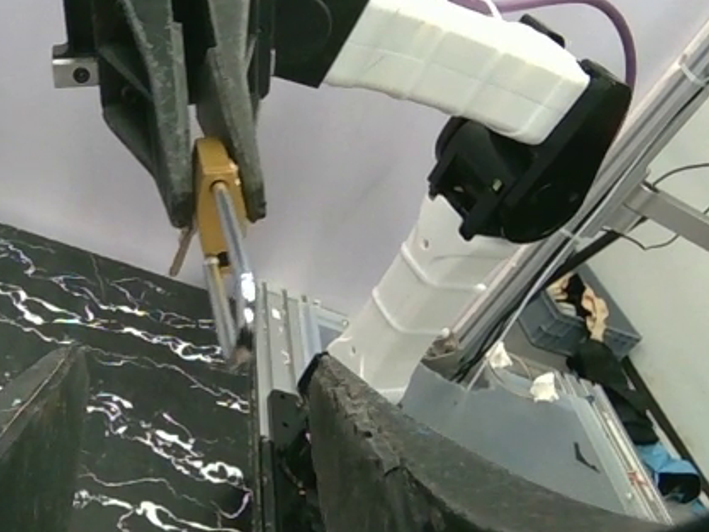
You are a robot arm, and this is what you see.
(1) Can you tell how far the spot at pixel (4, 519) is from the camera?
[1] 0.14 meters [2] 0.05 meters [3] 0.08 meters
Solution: [3] 0.08 meters
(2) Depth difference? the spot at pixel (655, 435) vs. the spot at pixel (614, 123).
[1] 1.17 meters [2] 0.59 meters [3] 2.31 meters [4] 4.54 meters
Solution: [3] 2.31 meters
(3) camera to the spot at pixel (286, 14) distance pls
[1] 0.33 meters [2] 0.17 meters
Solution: [1] 0.33 meters
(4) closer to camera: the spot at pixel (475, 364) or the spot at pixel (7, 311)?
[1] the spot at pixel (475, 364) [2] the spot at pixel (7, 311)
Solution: [2] the spot at pixel (7, 311)
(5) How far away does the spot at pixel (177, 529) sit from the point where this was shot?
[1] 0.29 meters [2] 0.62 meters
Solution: [2] 0.62 meters
